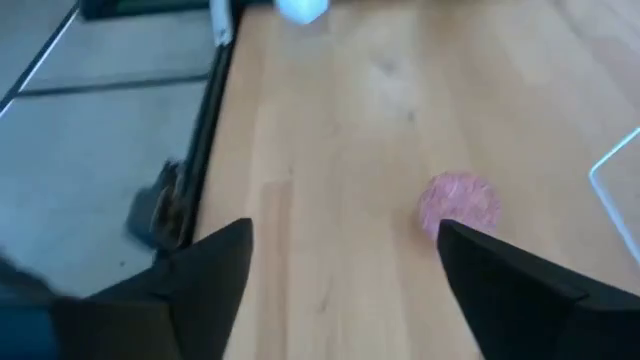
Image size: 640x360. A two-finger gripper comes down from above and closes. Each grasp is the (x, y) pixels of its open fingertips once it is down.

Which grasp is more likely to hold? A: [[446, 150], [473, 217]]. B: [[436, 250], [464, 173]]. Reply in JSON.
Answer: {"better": "B", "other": "finger_hits_object"}

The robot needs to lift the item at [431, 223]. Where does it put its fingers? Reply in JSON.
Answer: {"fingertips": [[404, 203], [502, 203]]}

